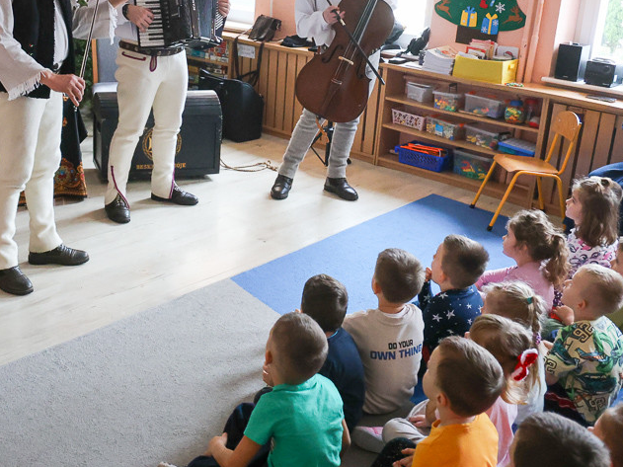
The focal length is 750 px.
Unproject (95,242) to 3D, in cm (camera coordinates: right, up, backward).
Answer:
(-107, -4, -365)

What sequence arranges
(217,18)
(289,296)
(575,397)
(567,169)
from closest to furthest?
(575,397), (289,296), (217,18), (567,169)

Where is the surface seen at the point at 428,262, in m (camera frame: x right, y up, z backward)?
(0.57, -0.14, -3.76)

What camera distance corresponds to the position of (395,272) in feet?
7.46

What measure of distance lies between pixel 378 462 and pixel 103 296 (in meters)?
1.55

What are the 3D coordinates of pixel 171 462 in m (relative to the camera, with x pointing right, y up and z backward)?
(-0.41, -0.67, -2.21)

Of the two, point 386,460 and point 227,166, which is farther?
point 227,166

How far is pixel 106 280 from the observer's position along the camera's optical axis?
3.28 metres

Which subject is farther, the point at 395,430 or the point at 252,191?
the point at 252,191

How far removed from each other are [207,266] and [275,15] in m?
3.19

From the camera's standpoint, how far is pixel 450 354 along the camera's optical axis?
5.75 feet

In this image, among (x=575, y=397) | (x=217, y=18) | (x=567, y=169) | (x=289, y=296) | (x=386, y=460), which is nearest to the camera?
(x=386, y=460)

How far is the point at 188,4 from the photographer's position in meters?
3.69

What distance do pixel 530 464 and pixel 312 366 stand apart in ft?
1.82

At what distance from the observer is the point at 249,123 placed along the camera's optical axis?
5.72m

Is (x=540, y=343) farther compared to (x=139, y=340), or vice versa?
(x=139, y=340)

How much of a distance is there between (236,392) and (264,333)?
442 millimetres

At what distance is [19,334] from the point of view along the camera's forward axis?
2.79 meters

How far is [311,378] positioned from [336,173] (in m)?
2.85

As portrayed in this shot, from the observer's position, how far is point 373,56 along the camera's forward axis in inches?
170

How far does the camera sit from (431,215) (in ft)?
14.6

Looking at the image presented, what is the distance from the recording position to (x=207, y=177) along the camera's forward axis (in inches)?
187

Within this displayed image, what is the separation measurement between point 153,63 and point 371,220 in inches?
58.7
